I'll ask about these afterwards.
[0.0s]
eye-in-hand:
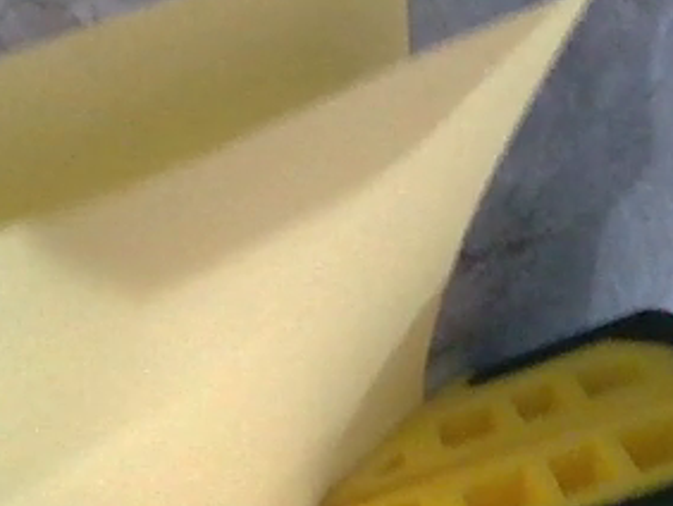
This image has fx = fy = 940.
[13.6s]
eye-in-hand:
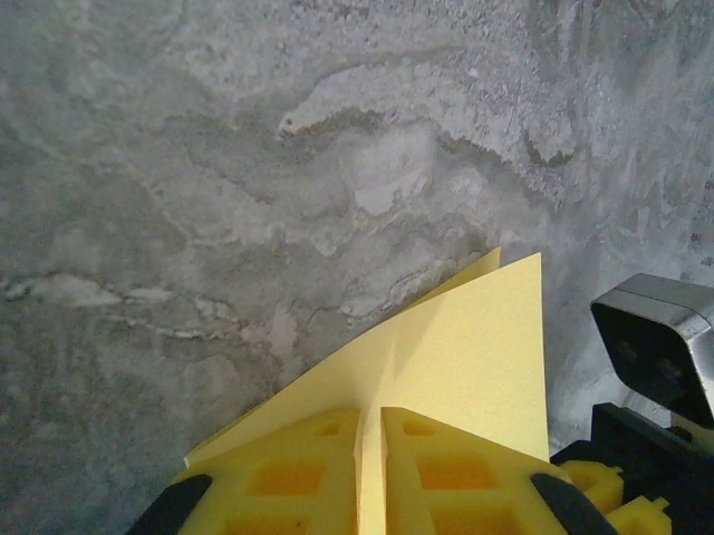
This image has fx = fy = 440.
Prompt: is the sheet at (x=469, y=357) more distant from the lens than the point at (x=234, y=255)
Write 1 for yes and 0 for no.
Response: 1

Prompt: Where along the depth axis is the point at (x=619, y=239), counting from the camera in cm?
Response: 22.7 centimetres

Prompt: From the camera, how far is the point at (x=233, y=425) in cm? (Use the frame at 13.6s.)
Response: 7.1 centimetres

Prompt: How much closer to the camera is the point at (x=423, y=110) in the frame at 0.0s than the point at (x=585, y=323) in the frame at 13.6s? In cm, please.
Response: 9.4 centimetres

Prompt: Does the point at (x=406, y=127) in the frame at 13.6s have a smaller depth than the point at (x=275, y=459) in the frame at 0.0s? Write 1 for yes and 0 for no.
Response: 1

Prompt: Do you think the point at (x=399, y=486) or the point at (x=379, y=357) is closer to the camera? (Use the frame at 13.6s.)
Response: the point at (x=399, y=486)

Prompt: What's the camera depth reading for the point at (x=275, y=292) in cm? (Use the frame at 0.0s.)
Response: 11.6 centimetres

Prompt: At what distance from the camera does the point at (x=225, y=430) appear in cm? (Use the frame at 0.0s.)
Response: 12.1 centimetres

